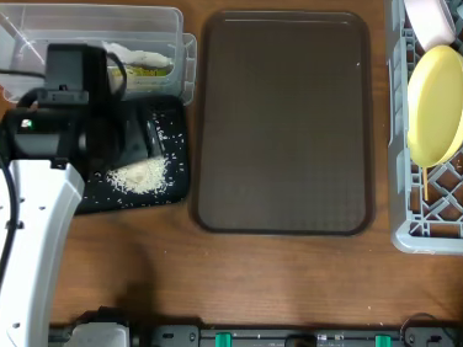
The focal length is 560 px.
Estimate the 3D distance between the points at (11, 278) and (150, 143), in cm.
28.7
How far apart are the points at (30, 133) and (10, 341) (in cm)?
17.5
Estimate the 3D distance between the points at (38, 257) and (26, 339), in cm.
6.1
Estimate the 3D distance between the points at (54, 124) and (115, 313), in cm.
32.4
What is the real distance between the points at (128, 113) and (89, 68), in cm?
11.0
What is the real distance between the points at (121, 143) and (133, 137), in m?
0.02
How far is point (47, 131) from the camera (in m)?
0.50
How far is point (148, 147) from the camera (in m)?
0.68
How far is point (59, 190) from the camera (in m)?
0.48
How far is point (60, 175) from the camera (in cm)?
47.8
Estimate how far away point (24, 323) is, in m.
0.42
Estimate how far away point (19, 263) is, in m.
0.44
